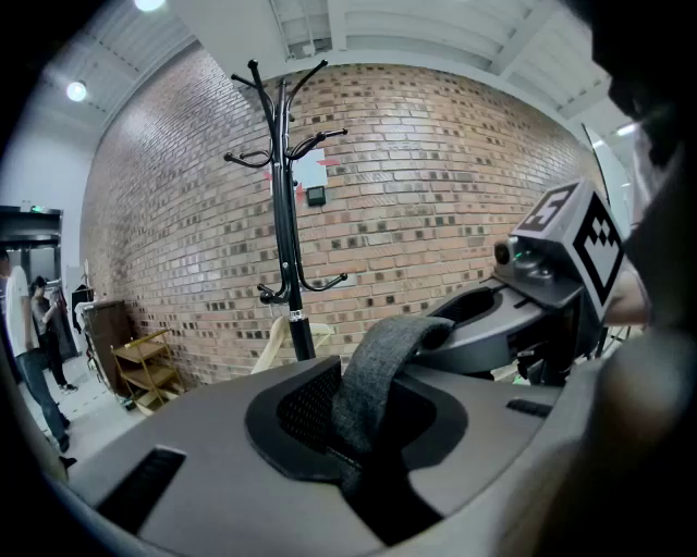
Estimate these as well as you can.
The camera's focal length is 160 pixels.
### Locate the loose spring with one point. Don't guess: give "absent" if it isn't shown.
absent

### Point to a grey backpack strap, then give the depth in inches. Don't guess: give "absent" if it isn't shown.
column 375, row 374, 3.3 in

